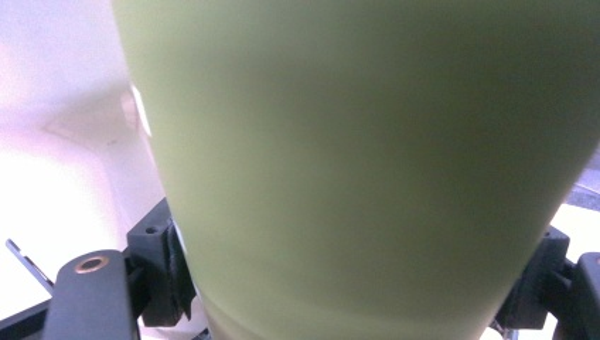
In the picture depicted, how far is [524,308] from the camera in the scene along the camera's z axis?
0.228 ft

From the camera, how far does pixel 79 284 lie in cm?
5.7

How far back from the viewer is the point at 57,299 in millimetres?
54

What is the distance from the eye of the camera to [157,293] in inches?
2.79

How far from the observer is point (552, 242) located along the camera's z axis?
0.208ft

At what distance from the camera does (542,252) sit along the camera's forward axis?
64 mm

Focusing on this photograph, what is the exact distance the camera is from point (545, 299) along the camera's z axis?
0.068 metres

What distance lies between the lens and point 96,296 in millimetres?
55
